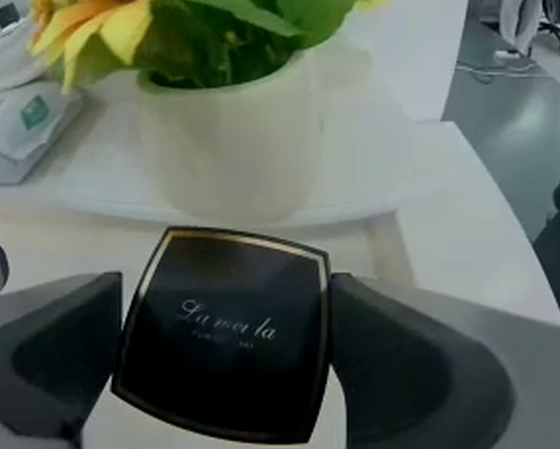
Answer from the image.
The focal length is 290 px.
**Question:** Is pixel 206,167 further away from the camera than the black compact at 224,336? Yes or no?
**Answer:** yes

**Question:** Is pixel 457,224 further away from the camera than pixel 369,159? Yes or no?
**Answer:** yes

**Question:** Is pixel 408,104 further away from the camera than pixel 416,51? Yes or no?
**Answer:** yes

